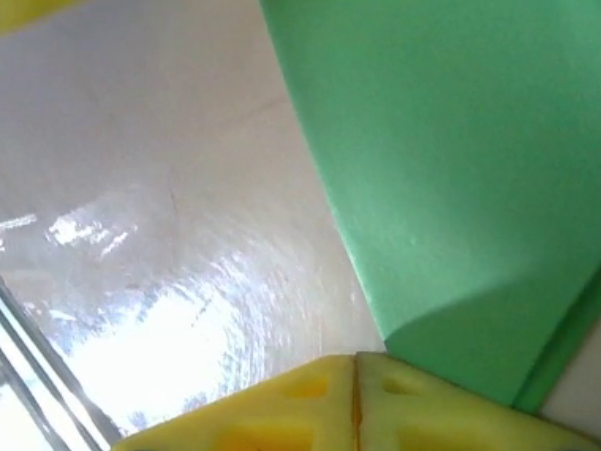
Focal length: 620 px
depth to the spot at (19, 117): 17.0 cm
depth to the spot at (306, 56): 8.1 cm
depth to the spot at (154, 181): 12.5 cm
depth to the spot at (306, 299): 10.0 cm
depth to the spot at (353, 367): 8.7 cm
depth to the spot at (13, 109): 17.2 cm
